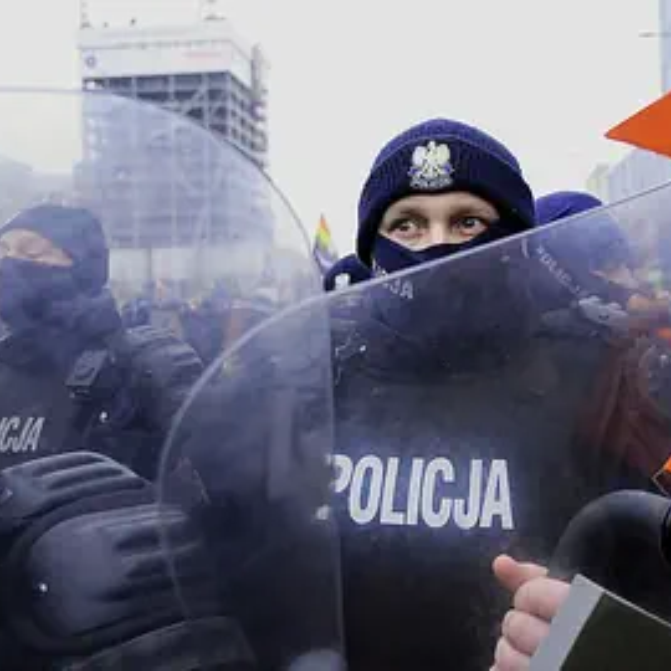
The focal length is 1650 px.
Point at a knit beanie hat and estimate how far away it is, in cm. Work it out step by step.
Location: (443, 175)
Opposite edges: (364, 185), (520, 167)
Span in the image = sqrt((520 - 364)**2 + (185 - 167)**2) = 157 px
Physical span ~ 22.6 cm
Depth = focal length * physical span / span in the image = 1650 * 22.6 / 157 = 237.5 cm
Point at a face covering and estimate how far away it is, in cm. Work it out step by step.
Location: (408, 257)
Opposite edges: (374, 262), (505, 234)
Span in the image = sqrt((505 - 374)**2 + (262 - 234)**2) = 134 px
Physical span ~ 18.0 cm
Depth = focal length * physical span / span in the image = 1650 * 18.0 / 134 = 221.6 cm
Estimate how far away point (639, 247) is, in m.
1.631
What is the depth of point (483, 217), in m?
2.321
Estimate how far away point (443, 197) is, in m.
2.333
